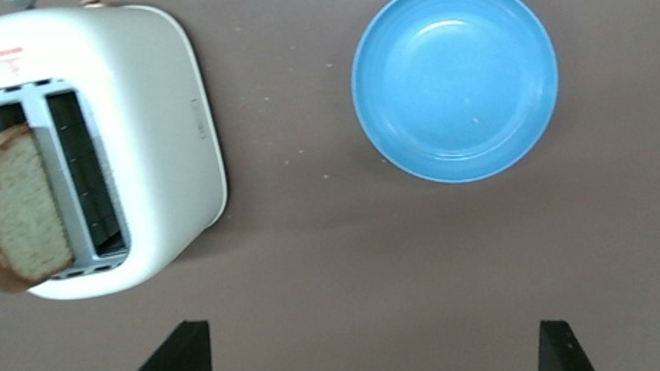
Query: What is the current distance between the fingertips and the blue plate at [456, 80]?
Result: 0.409m
Query: Would the gripper have to move left or right to meet the toaster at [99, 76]?
Result: Left
Query: how much further does the gripper need to advance to be level with the toaster
Result: 0.243m
